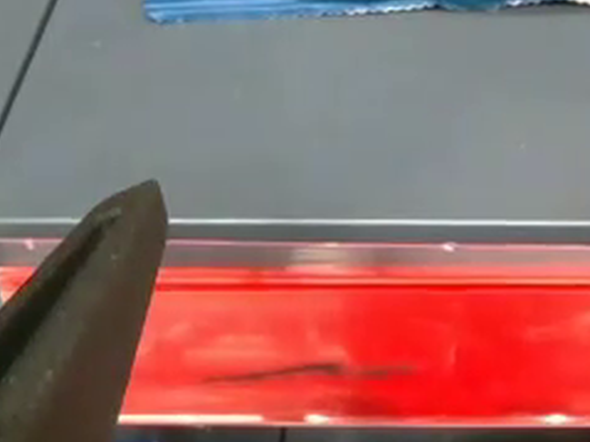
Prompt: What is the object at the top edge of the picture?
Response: It appears to be part of a blue package with a serrated edge.

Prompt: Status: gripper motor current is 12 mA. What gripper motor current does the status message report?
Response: The reported gripper motor current is 12 mA.

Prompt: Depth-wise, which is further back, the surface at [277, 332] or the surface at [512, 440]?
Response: surface at [512, 440]

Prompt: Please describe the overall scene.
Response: The photo looks closely at a grey surface with a glossy red strip running along its edge, marked by a dark streak. Part of a blue item with a serrated edge is visible at the top. A dark, pointed gripper finger extends in from the lower left.

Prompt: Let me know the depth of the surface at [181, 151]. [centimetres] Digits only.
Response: 19.2

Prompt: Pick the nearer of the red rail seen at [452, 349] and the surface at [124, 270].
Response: surface at [124, 270]

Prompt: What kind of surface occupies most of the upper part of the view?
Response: It is a flat, plain grey surface.

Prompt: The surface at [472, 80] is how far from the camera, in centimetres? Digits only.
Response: 19.2

